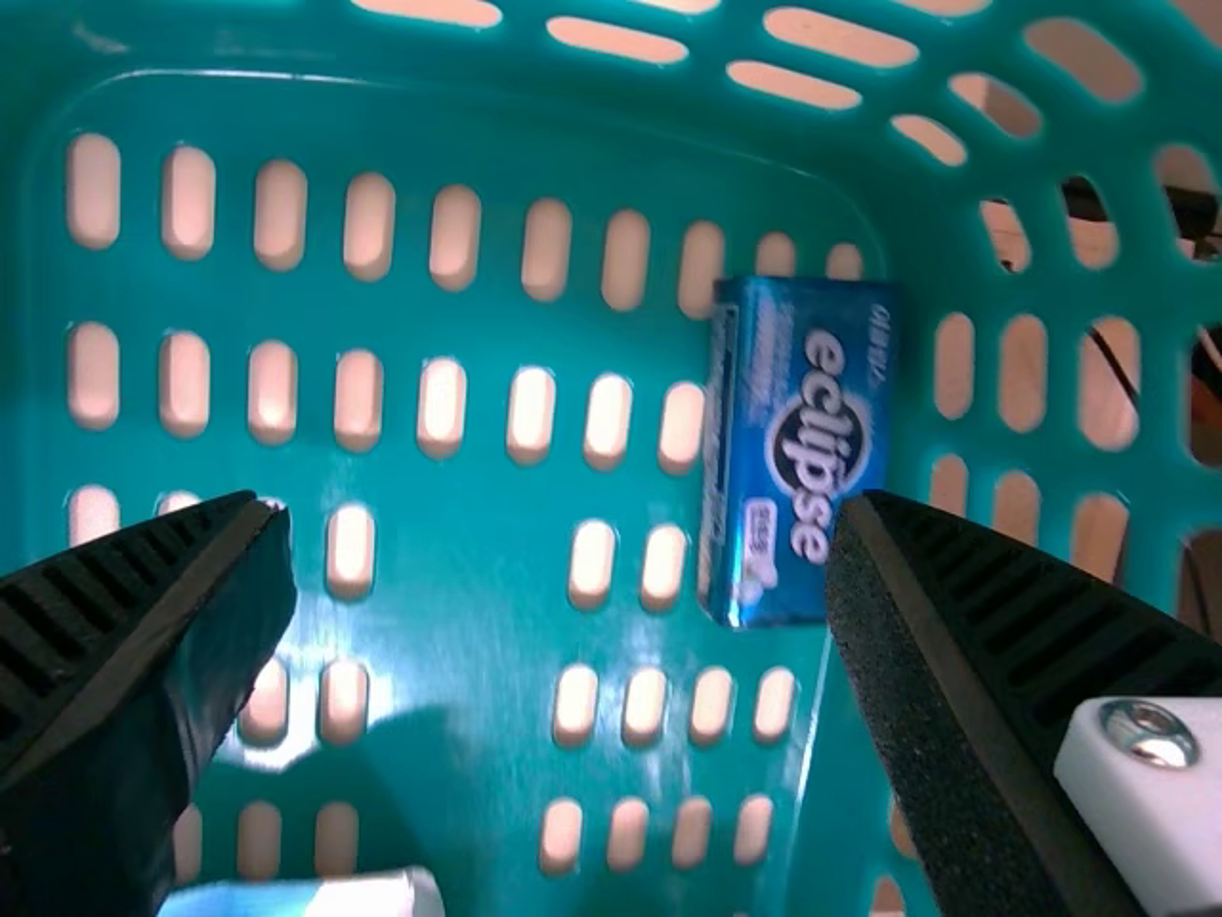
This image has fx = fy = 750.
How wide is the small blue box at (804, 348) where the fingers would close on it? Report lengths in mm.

39

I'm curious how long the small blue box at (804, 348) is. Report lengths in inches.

2.9

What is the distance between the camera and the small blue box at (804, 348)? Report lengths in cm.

15.7

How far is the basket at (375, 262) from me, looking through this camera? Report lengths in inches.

6.3

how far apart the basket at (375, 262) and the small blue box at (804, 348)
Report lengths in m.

0.094

